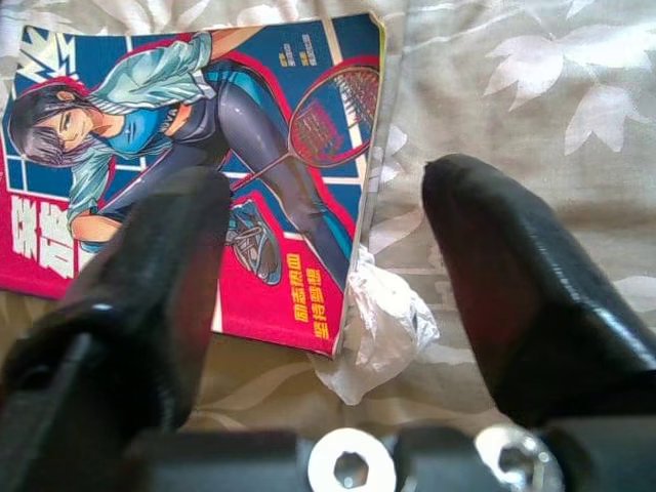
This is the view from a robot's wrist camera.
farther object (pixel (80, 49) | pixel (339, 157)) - pixel (80, 49)
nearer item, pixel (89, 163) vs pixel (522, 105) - pixel (522, 105)
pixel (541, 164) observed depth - 175 millimetres
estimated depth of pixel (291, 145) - 187 millimetres
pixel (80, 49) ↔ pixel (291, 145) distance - 145 millimetres
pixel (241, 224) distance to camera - 186 millimetres
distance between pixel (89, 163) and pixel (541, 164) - 218 millimetres
